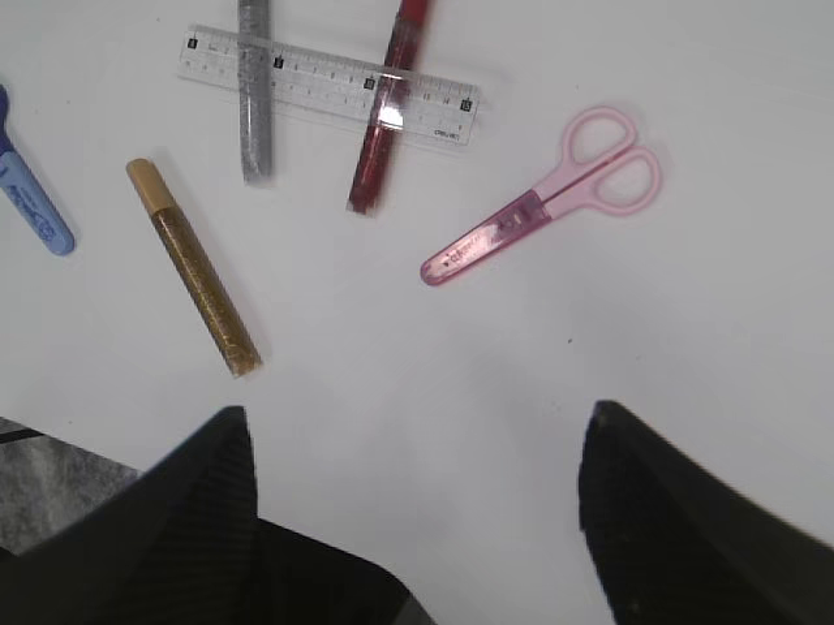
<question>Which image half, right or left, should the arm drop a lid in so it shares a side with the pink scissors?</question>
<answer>Right</answer>
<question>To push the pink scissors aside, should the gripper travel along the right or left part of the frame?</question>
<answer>Right</answer>
